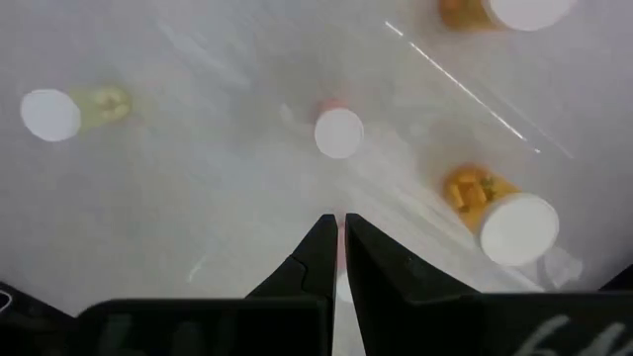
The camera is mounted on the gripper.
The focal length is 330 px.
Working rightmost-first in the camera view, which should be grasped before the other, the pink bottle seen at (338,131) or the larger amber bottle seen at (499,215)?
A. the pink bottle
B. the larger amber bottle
B.

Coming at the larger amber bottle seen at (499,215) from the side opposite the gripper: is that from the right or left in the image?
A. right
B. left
A.

